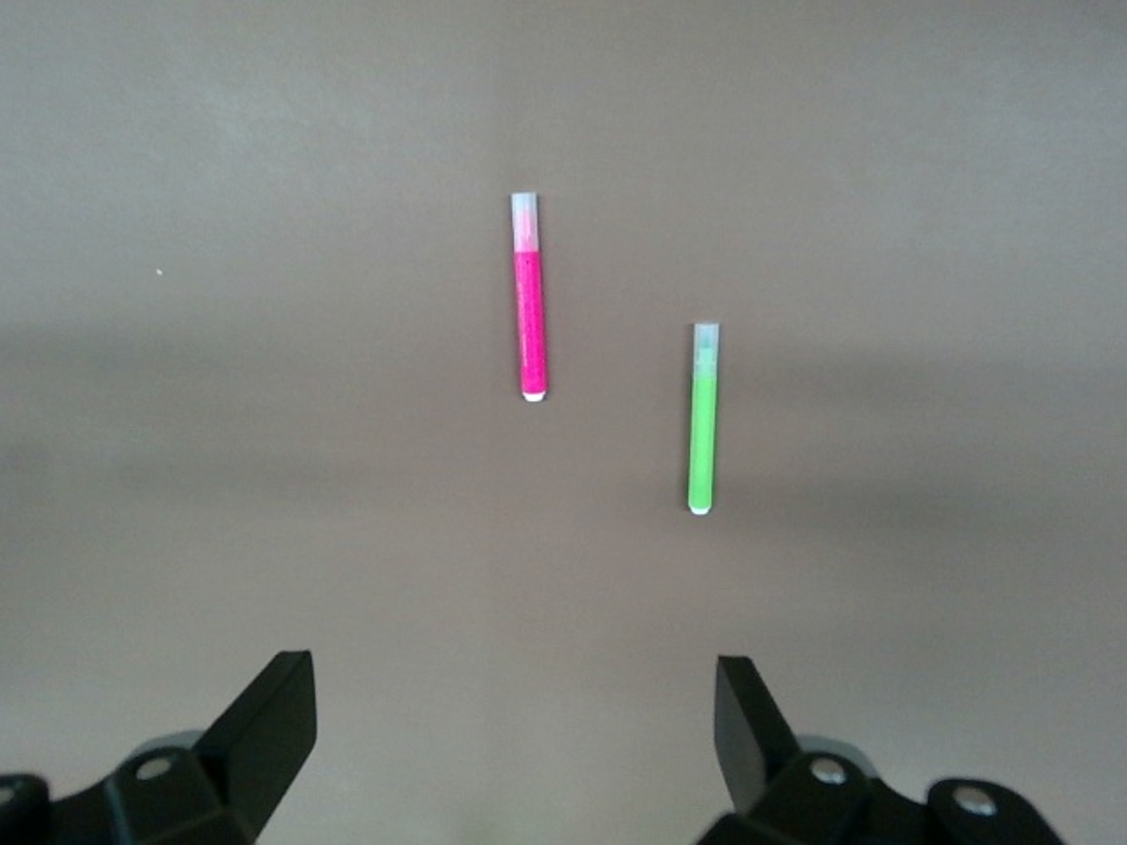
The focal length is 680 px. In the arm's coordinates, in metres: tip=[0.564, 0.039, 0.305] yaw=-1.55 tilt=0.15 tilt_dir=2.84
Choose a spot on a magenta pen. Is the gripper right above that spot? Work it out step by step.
Magenta pen: at (525, 233)
Going straight down, the gripper lands at: (569, 395)
Offset right in the picture ≈ -0.027 m
Offset up in the picture ≈ 0.107 m
Picture right, in the arm's axes = (cos(yaw), sin(yaw)) = (cos(-1.55), sin(-1.55)) = (0.021, -1.000)
Picture up, in the arm's axes = (-sin(yaw), cos(yaw)) = (1.000, 0.021)
Move = offset right × picture right + offset up × picture up = -0.027 × (0.021, -1.000) + 0.107 × (1.000, 0.021) = (0.106, 0.029) m
New position = tip + move = (0.564, 0.039) + (0.106, 0.029) = (0.670, 0.068) m
Length of the move = √(0.106² + 0.029²) = 0.110 m
Lined up (within 0.02 m)? 0.110 ≥ 0.02, so no
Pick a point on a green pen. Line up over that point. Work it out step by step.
Green pen: at (707, 333)
Going straight down, the gripper lands at: (569, 395)
Offset right in the picture ≈ 0.090 m
Offset up in the picture ≈ 0.042 m
Picture right, in the arm's axes = (cos(yaw), sin(yaw)) = (cos(-1.55), sin(-1.55)) = (0.021, -1.000)
Picture up, in the arm's axes = (-sin(yaw), cos(yaw)) = (1.000, 0.021)
Move = offset right × picture right + offset up × picture up = 0.090 × (0.021, -1.000) + 0.042 × (1.000, 0.021) = (0.044, -0.089) m
New position = tip + move = (0.564, 0.039) + (0.044, -0.089) = (0.608, -0.050) m
Length of the move = √(0.044² + (-0.089)²) = 0.099 m
Lined up before moving (within 0.02 m)? 0.099 ≥ 0.02, so no
